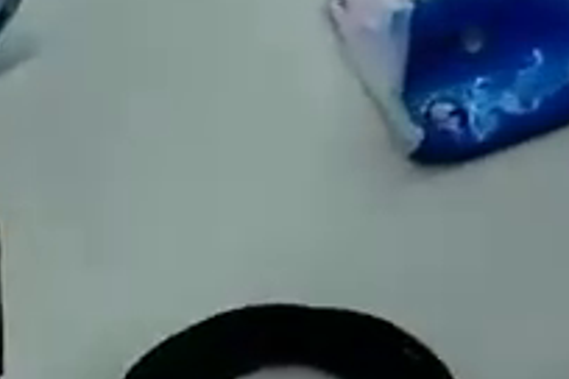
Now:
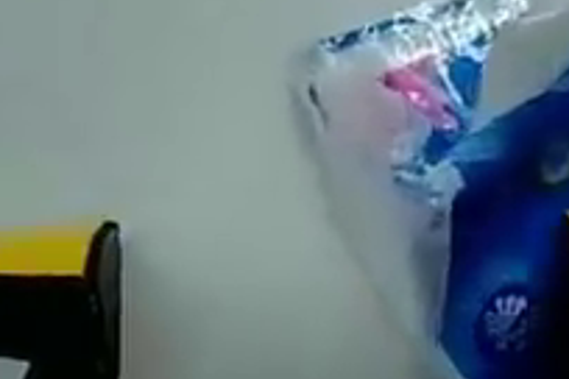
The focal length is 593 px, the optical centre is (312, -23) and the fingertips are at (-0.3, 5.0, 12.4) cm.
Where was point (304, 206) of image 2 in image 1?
[327, 61]
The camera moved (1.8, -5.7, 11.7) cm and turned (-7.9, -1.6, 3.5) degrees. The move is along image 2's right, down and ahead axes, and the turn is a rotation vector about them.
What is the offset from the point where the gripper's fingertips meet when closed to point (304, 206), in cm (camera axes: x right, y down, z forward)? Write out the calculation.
Same point in image 1: (327, 61)
Lens distortion: significant, but it mostly cancels in the depth
Corrected for the turn = (327, 61) rotated by (7.9, 1.6, -3.5) degrees = (346, -23)
Disparity in y = -23 - 206 = -229 px
Pixels from centre = -23 - (-23) = 0 px
Depth = (focal length * move down - pixels from centre * move ahead) / disparity = (593 * (-5.7) - 0 * 11.7) / (-229) = (-3380.1 - 0) / (-229) = -3380.1 / (-229) = 14.8 cm
Right of the camera ≈ -0.2 cm
Down from the camera ≈ 6.0 cm
Offset = (right, down, depth) - fingertips = (-0.2, 6.0, 14.8) - (-0.3, 5.0, 12.4) = (0.1, 1.0, 2.4) cm
Between the fingers? no
